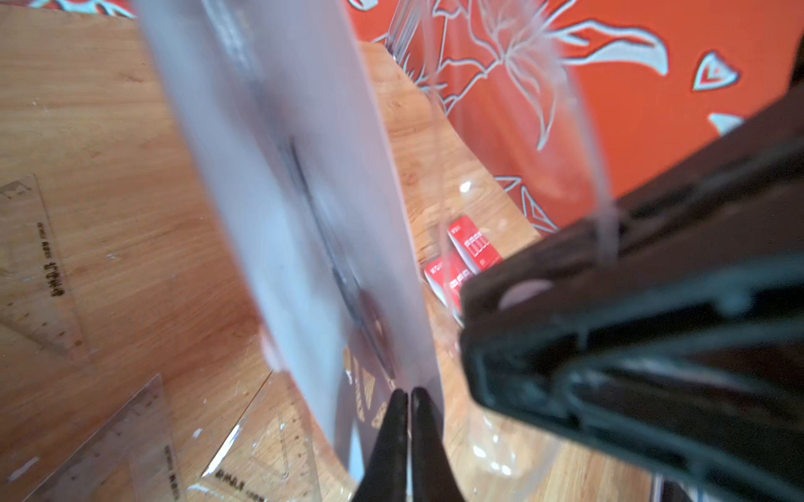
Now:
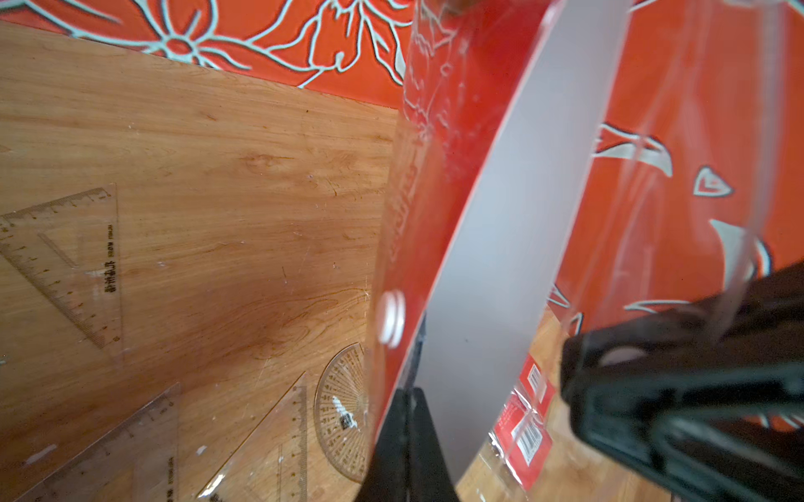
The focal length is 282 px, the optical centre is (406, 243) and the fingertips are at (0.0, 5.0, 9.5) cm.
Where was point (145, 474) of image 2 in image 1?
[142, 465]
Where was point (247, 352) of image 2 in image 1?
[228, 331]
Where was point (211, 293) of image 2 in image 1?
[177, 278]
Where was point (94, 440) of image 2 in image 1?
[79, 445]
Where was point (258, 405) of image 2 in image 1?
[249, 380]
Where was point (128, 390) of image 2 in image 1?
[105, 391]
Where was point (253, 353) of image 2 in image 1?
[235, 331]
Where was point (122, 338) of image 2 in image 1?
[84, 341]
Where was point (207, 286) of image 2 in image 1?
[171, 272]
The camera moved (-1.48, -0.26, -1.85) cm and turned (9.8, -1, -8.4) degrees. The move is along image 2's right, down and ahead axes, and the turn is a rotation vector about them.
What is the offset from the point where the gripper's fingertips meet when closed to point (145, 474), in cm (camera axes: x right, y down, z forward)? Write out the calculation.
In image 1: (142, 465)
Lens distortion: small
Corrected for the turn = (142, 465) rotated by (-9.8, 1, 8.4) degrees = (74, 500)
Shift in x = 74 - 145 = -71 px
Pixels from centre = 74 - 406 = -332 px
Depth = (focal length * move right - pixels from centre * move ahead) / shift = (282 * (-1.48) - (-332) * (-1.85)) / (-71) = (-417.36 - 614.2) / (-71) = -1031.56 / (-71) = 14.5 cm
Right of the camera: about -13.5 cm
Down from the camera: about 11.2 cm
From the fingertips = (right, down, depth) - fingertips = (-13.5, 11.2, 14.5) - (0.0, 5.0, 9.5) = (-13.5, 6.2, 5.0) cm
Between the fingers? no
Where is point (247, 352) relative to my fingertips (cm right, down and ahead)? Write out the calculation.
In image 1: (228, 331)
Lens distortion: small
Corrected for the turn = (228, 331) rotated by (-9.8, 1, 8.4) degrees = (209, 357)
Shift in x = 209 - 247 = -38 px
Pixels from centre = 209 - 406 = -197 px
Depth = (focal length * move right - pixels from centre * move ahead) / shift = (282 * (-1.48) - (-197) * (-1.85)) / (-38) = (-417.36 - 364.45) / (-38) = -781.81 / (-38) = 20.6 cm
Right of the camera: about -11.7 cm
Down from the camera: about 7.5 cm
From the fingertips = (right, down, depth) - fingertips = (-11.7, 7.5, 20.6) - (0.0, 5.0, 9.5) = (-11.7, 2.5, 11.1) cm
Between the fingers? no
